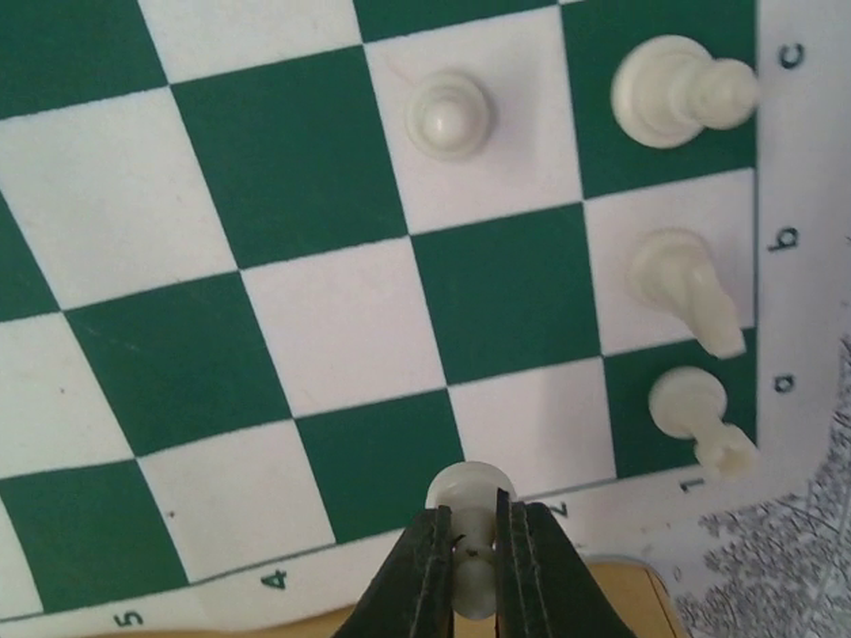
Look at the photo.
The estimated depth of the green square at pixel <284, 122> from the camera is 112 millimetres.
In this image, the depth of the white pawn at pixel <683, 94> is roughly 93 millimetres.
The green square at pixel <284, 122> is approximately 36 millimetres in width.
